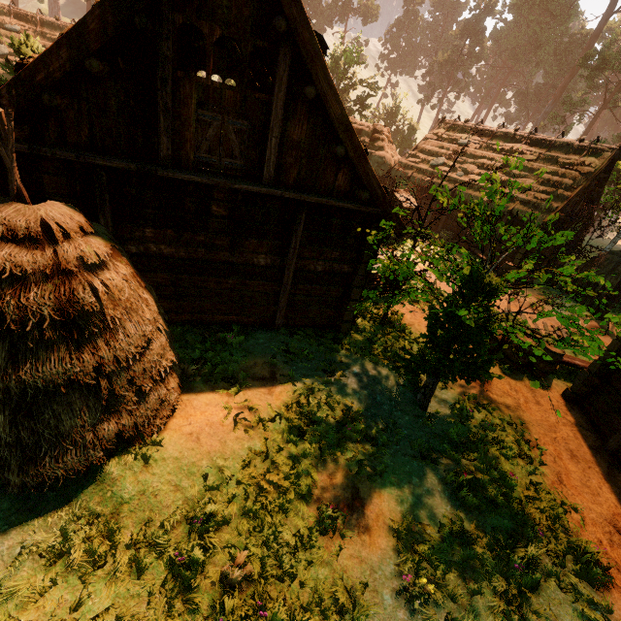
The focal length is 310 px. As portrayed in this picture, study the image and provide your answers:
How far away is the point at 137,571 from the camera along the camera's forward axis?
375 centimetres

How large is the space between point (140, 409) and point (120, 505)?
1.20 metres

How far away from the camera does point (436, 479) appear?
233 inches

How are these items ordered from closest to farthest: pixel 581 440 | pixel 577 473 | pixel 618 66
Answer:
pixel 577 473 < pixel 581 440 < pixel 618 66

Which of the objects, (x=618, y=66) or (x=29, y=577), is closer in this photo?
(x=29, y=577)

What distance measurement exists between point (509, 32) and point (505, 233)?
70527mm

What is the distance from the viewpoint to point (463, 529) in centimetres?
513

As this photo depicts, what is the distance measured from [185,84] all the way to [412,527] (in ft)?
28.6

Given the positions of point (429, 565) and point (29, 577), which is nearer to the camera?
point (29, 577)

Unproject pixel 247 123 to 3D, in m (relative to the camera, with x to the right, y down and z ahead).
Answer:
(-1.29, -3.85, 6.40)

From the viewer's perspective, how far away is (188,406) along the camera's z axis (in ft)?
18.1

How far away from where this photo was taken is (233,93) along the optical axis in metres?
6.02

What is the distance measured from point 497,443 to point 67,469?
26.0 ft

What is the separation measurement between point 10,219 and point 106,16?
12.0 ft

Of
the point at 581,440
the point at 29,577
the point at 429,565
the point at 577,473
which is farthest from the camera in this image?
the point at 581,440

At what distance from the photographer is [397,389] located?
801 cm

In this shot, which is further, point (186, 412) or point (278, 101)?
point (278, 101)

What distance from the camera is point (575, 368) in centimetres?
1066

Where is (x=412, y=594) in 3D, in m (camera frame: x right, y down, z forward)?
(1.38, 3.82, 4.18)

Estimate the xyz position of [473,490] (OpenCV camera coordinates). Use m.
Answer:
(3.02, 3.34, 5.77)

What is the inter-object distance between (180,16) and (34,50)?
10.3m

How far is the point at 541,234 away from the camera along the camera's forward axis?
655 centimetres

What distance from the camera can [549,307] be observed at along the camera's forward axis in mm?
15773
